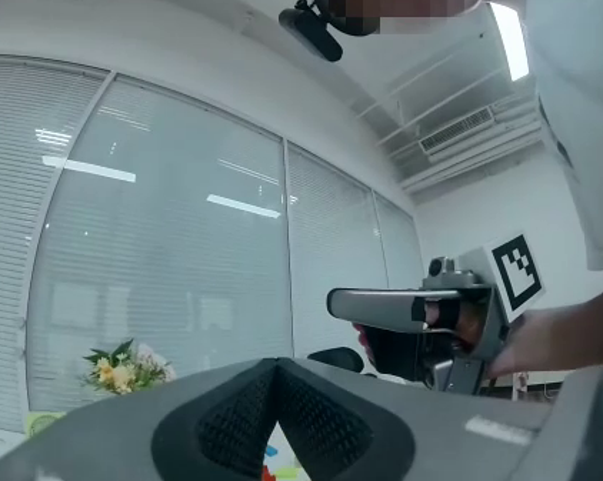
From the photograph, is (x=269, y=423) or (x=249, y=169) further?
(x=249, y=169)

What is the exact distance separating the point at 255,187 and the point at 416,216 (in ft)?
8.471

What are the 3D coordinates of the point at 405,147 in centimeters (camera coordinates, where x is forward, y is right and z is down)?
(287.6, 149.7, -133.5)

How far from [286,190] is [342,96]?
182.7cm

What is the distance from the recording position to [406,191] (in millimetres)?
2938

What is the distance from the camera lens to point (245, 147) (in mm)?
1171

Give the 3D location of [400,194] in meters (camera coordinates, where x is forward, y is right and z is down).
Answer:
(2.711, 1.300, -0.601)

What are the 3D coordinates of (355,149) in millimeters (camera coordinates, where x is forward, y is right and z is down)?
(2156, 565, -951)

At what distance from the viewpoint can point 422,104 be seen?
2.300m

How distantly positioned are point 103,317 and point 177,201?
53.9 centimetres

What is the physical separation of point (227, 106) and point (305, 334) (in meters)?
1.377

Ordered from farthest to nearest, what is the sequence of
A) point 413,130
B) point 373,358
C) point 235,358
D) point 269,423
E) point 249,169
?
1. point 413,130
2. point 249,169
3. point 235,358
4. point 373,358
5. point 269,423

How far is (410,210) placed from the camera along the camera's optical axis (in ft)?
9.254

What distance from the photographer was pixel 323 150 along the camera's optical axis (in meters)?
1.732

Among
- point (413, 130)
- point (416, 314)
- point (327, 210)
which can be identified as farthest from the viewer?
point (413, 130)

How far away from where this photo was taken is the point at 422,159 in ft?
9.561

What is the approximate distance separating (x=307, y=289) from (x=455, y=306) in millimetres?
1045

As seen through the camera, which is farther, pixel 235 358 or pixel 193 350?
pixel 235 358

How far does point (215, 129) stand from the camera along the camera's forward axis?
1066 millimetres

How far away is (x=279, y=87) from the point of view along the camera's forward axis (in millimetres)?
1609

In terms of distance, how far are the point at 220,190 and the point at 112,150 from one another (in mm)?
521

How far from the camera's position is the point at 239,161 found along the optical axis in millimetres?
1113

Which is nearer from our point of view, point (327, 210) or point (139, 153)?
point (139, 153)
